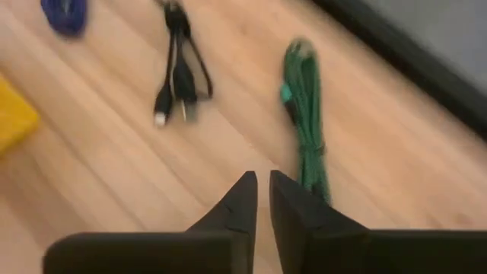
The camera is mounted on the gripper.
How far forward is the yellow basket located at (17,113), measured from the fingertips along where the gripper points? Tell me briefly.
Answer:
Close to 68mm.
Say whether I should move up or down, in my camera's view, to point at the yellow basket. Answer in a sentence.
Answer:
It's up.
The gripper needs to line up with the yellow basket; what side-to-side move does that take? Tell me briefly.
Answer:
Estimate: 166mm left.
